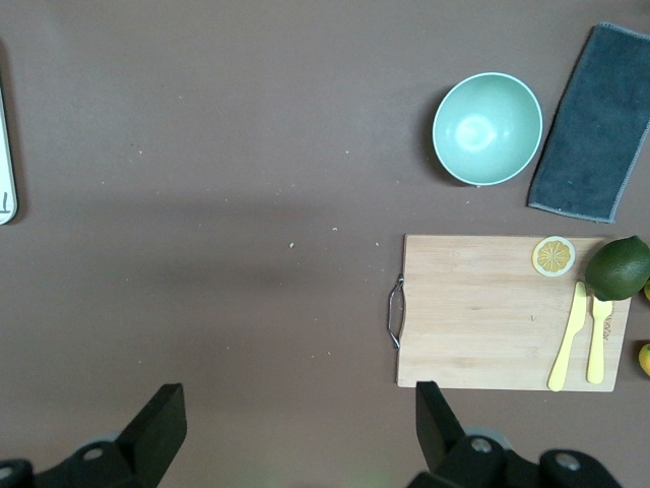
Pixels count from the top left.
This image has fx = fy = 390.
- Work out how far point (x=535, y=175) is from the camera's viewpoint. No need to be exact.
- Point (x=535, y=175) sits about 54 centimeters away.
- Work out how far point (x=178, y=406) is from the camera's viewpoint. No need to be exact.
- Point (x=178, y=406) sits about 14 centimeters away.
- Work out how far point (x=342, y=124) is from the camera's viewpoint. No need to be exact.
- Point (x=342, y=124) sits about 53 centimeters away.
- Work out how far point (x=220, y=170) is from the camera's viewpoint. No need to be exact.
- Point (x=220, y=170) sits about 55 centimeters away.
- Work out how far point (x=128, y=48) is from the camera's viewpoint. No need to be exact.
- Point (x=128, y=48) sits about 52 centimeters away.
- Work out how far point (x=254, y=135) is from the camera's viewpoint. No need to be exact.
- Point (x=254, y=135) sits about 54 centimeters away.
